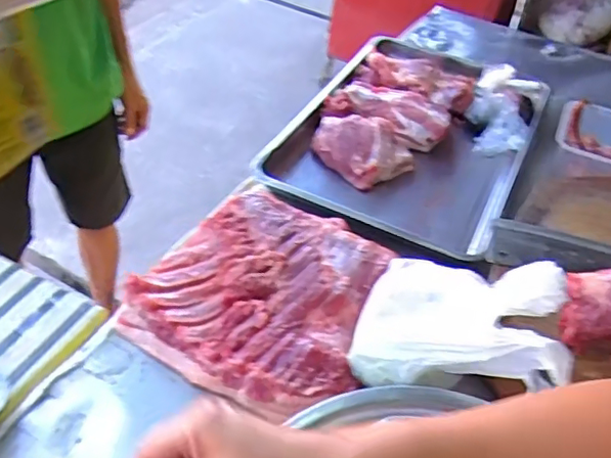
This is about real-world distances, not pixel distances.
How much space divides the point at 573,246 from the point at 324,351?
1.186 feet

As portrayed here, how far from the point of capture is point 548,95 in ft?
3.806

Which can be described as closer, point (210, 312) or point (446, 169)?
point (210, 312)

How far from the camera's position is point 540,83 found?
1.176 metres

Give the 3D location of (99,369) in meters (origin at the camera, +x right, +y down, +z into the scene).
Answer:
(-0.246, 0.168, 0.700)

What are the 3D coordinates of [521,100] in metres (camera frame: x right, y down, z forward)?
(0.404, -0.240, 1.111)

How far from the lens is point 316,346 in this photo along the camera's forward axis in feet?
2.261

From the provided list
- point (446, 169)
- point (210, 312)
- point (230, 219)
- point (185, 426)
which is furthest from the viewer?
point (446, 169)

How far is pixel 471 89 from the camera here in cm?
113.3

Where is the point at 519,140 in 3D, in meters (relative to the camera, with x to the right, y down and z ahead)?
(0.381, -0.158, 1.058)

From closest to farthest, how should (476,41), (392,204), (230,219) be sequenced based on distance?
(230,219)
(392,204)
(476,41)

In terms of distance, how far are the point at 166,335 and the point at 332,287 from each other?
0.708ft

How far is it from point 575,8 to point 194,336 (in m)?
1.904

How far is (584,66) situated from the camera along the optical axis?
138.0cm

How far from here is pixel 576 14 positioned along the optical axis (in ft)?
6.684

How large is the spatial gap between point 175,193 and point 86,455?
142.8 cm

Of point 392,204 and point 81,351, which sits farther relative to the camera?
point 392,204

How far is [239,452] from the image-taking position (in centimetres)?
34.6

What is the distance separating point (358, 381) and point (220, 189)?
1530 millimetres

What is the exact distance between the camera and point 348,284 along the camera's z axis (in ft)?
2.522

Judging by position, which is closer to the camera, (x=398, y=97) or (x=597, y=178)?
(x=597, y=178)

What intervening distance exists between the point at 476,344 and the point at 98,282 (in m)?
1.119

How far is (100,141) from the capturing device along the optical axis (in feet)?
3.959
